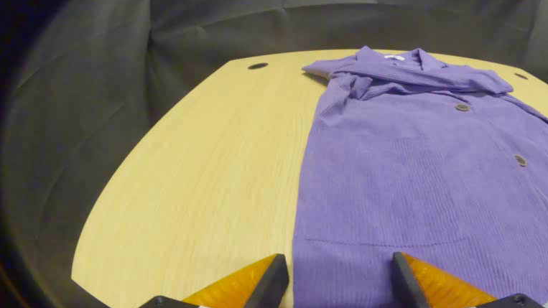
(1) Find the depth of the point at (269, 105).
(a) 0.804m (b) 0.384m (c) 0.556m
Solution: (b) 0.384m
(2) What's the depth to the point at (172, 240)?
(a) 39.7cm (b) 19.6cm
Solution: (b) 19.6cm
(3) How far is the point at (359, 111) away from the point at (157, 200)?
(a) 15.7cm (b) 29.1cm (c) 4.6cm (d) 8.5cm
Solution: (b) 29.1cm
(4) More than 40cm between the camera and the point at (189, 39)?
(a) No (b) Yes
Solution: (b) Yes
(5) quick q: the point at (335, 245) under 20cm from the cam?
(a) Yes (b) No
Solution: (a) Yes
